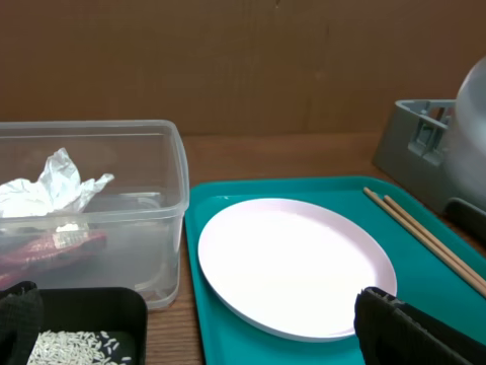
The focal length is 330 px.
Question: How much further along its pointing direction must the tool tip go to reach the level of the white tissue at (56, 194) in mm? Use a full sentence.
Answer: Along the gripper's pointing direction, the white tissue at (56, 194) lies ahead of the fingertips by 233 mm.

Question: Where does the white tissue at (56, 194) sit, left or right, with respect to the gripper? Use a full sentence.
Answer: From the hand's current position, the white tissue at (56, 194) is to the left.

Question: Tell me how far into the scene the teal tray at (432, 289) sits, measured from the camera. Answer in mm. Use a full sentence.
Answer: In this image, the depth of the teal tray at (432, 289) is roughly 320 mm.

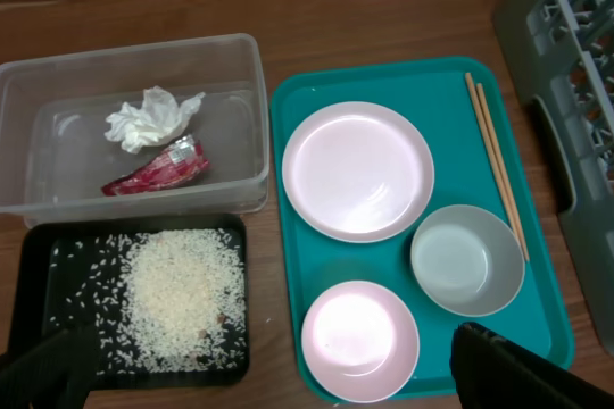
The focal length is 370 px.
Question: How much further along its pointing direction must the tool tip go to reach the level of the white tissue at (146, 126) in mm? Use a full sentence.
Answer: Along the gripper's pointing direction, the white tissue at (146, 126) lies ahead of the fingertips by 387 mm.

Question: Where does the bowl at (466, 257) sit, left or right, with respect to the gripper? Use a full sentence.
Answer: From the hand's current position, the bowl at (466, 257) is to the right.

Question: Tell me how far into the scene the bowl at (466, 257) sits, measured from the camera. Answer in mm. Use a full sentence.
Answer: In this image, the depth of the bowl at (466, 257) is roughly 439 mm.

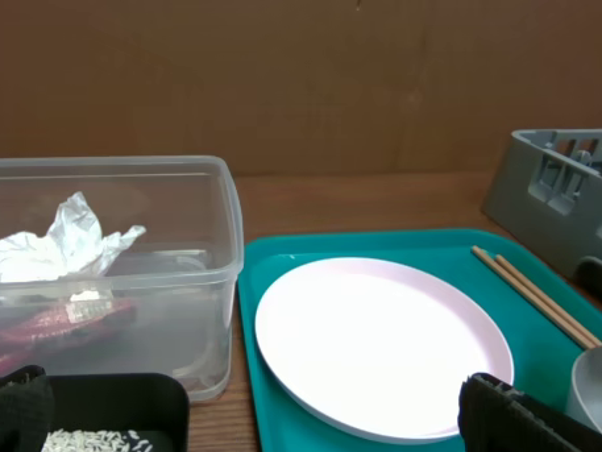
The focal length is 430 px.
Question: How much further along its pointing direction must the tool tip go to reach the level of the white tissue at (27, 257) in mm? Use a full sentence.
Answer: Along the gripper's pointing direction, the white tissue at (27, 257) lies ahead of the fingertips by 227 mm.

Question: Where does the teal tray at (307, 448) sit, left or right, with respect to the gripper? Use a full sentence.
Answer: From the hand's current position, the teal tray at (307, 448) is to the right.

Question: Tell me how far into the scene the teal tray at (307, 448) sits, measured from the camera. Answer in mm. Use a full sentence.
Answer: In this image, the depth of the teal tray at (307, 448) is roughly 264 mm.

